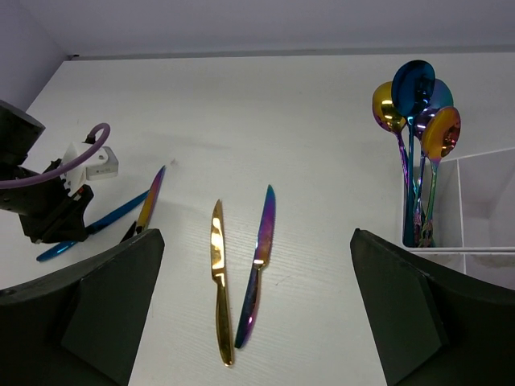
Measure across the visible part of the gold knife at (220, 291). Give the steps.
True span ≈ 20.2 cm
Edge pixels: (214, 208), (226, 365)
Span in pixels = √((226 − 214)² + (365 − 208)²) = 157 px
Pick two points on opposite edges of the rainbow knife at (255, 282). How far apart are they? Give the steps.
True span ≈ 19.8 cm
Edge pixels: (242, 347), (274, 194)
Span in pixels = √((274 − 242)² + (347 − 194)²) = 156 px
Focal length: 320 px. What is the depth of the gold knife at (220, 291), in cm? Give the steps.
Distance from the camera = focal length × true span / span in pixels = 320 × 20.2 / 157 = 41.2 cm
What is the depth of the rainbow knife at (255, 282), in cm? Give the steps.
Distance from the camera = focal length × true span / span in pixels = 320 × 19.8 / 156 = 40.6 cm
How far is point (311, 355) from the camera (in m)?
0.338
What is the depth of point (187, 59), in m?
0.665
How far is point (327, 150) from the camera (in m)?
0.460
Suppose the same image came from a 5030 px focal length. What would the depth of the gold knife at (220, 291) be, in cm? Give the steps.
Distance from the camera = focal length × true span / span in pixels = 5030 × 20.2 / 157 = 647.2 cm
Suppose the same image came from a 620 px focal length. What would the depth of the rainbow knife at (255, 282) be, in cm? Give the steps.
Distance from the camera = focal length × true span / span in pixels = 620 × 19.8 / 156 = 78.7 cm
